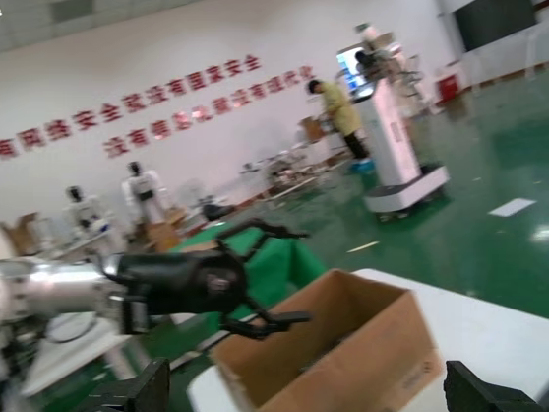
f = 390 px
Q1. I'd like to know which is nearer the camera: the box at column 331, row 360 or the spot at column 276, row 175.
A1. box at column 331, row 360

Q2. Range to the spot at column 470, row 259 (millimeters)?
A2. 2311

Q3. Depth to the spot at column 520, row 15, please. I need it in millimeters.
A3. 5854

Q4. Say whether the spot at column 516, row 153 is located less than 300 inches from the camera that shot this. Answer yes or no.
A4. yes

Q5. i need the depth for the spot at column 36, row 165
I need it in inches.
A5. 207.2

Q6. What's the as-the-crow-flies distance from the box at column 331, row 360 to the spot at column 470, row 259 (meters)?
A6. 2.072

